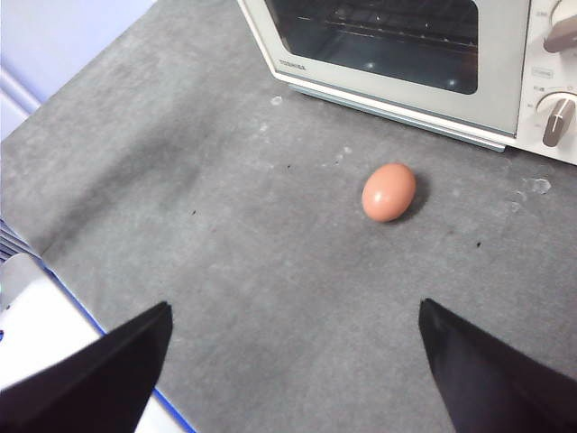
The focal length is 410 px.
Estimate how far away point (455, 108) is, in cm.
36.3
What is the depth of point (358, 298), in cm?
35.0
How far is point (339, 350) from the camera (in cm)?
33.1
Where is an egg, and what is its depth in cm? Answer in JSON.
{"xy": [388, 191], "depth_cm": 35.6}
